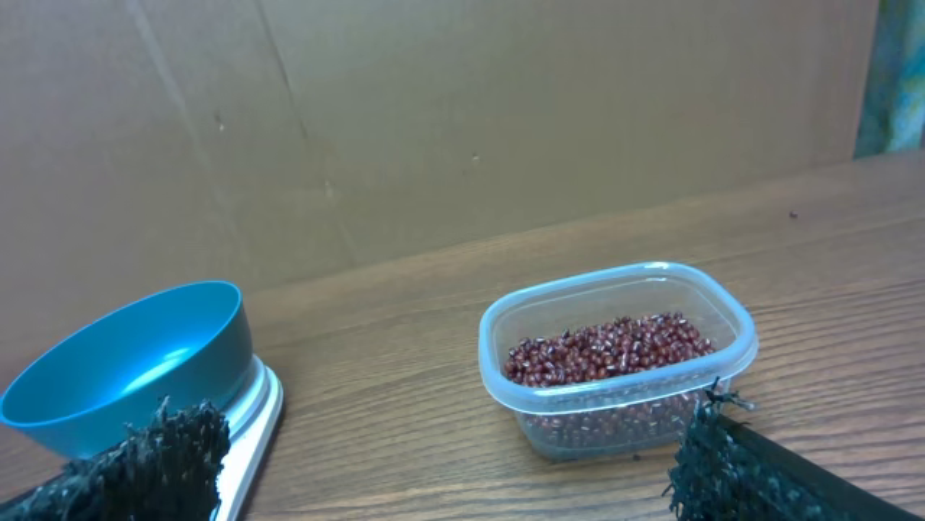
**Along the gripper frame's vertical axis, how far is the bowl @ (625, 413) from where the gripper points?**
Down 11.6 cm

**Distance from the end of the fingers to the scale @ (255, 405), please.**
32.7 cm

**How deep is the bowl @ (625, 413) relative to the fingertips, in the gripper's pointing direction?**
13.0 cm

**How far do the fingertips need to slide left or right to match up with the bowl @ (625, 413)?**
Right 9.2 cm

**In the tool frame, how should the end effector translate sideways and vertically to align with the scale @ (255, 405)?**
Left 16.2 cm, then down 18.7 cm

